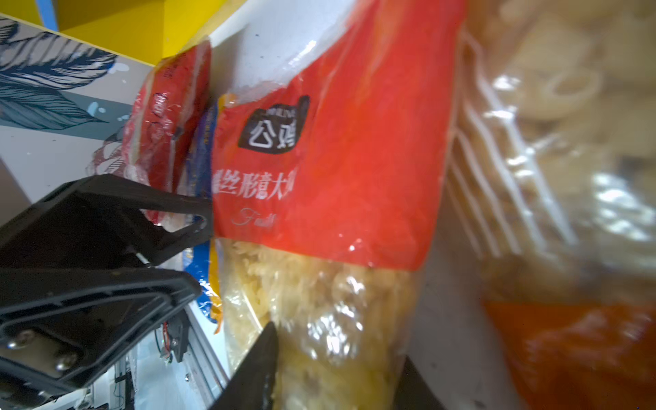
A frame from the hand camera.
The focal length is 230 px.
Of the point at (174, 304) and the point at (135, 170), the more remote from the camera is the point at (135, 170).
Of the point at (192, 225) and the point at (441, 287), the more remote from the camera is the point at (192, 225).
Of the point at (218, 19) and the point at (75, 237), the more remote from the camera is the point at (218, 19).
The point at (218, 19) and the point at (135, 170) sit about 17.9 centimetres from each other.
